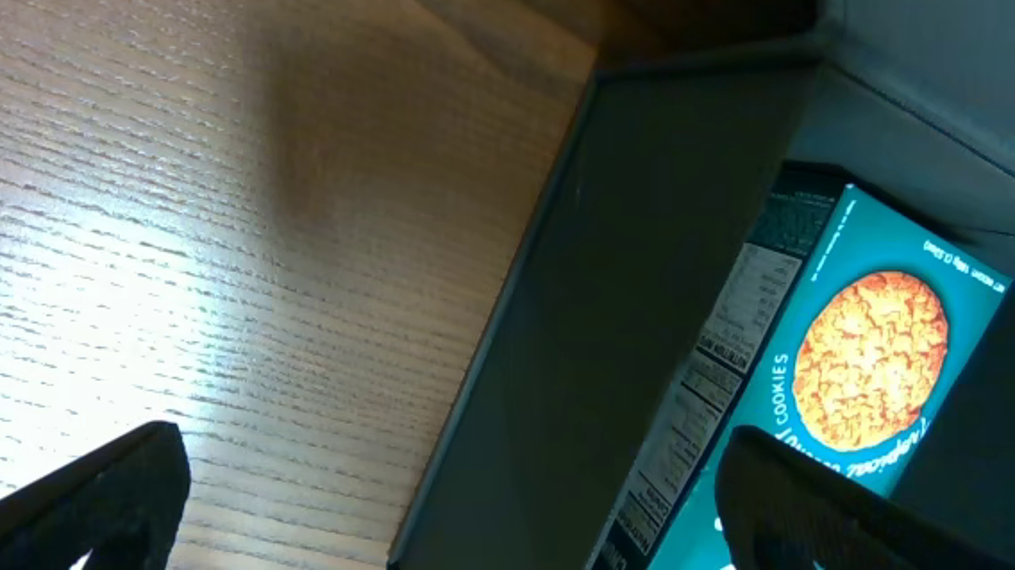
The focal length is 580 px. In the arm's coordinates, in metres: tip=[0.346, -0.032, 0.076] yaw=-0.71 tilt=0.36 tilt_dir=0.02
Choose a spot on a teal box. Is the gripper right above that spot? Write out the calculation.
Teal box: at (874, 242)
Going straight down, the gripper lands at: (367, 296)
Error right in the image: about 0.139 m
Error up in the image: about 0.021 m
Image right, in the arm's axes = (cos(yaw), sin(yaw)) = (cos(-0.71), sin(-0.71)) = (0.758, -0.652)
Image up, in the arm's axes = (-sin(yaw), cos(yaw)) = (0.652, 0.758)
Move = error right * image right + error up * image up = 0.139 * (0.758, -0.652) + 0.021 * (0.652, 0.758) = (0.119, -0.075) m
Goal = tip + move = (0.346, -0.032) + (0.119, -0.075) = (0.465, -0.107) m
Length of the move = sqrt(0.119^2 + (-0.075)^2) = 0.141 m
Lined up (within 0.02 m)? 0.141 >= 0.02, so no
